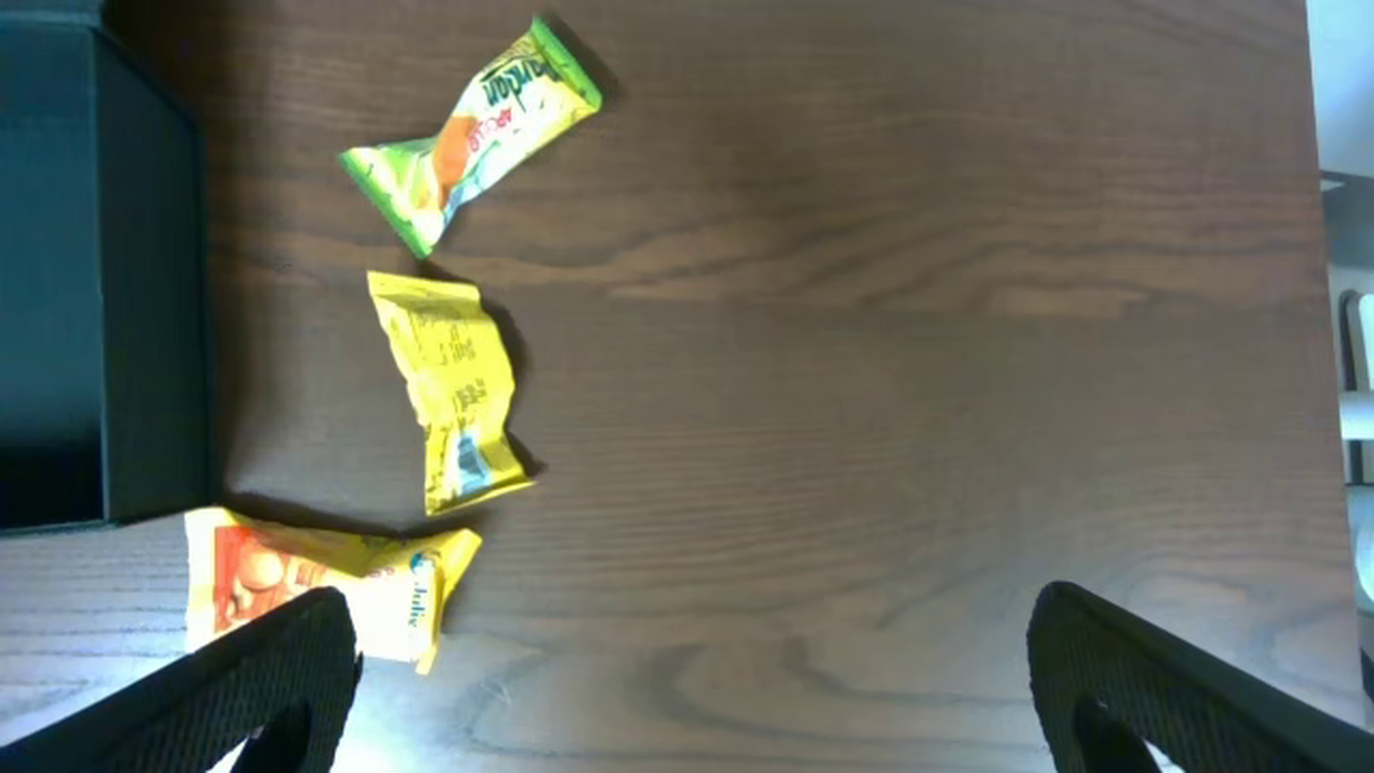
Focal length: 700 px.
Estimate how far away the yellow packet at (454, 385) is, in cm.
33.0
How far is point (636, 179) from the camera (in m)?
0.372
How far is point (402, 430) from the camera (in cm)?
33.6
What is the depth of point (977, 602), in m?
0.398
